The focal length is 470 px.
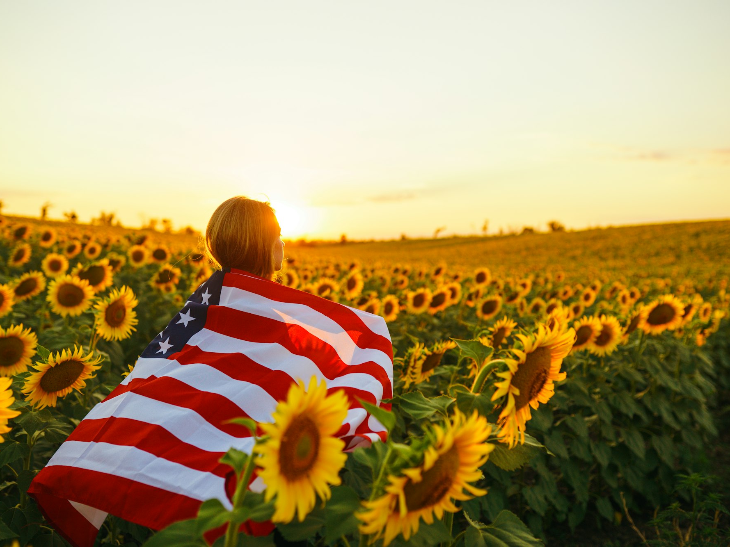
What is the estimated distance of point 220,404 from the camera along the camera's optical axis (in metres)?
2.06

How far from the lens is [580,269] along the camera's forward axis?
1821cm

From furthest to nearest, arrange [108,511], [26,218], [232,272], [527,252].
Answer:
[527,252] > [26,218] > [232,272] > [108,511]

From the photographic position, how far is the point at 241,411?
208 centimetres

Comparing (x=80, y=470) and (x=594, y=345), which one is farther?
(x=594, y=345)

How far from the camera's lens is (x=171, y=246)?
30.2 feet

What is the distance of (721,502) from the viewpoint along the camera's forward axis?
444 centimetres

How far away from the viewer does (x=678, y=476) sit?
377 centimetres

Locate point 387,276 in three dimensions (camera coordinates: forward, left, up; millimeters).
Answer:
(8224, -393, -48)

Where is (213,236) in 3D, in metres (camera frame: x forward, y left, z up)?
(2.96, 0.96, 0.24)

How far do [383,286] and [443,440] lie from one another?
6769 mm

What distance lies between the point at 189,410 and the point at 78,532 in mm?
606

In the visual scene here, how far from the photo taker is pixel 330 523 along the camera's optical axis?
108cm

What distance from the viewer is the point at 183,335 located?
8.26 ft

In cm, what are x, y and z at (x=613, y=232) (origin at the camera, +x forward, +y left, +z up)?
(4615, -2413, 400)

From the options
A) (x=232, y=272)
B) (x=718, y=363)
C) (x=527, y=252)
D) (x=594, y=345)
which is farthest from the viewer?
(x=527, y=252)

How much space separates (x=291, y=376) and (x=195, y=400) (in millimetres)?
470

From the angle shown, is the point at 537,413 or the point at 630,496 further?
the point at 630,496

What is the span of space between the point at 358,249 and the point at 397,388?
142ft

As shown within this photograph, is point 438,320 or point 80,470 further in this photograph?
point 438,320

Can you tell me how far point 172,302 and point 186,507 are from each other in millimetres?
4173

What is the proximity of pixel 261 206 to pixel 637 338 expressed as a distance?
405 cm

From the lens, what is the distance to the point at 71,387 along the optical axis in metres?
2.32
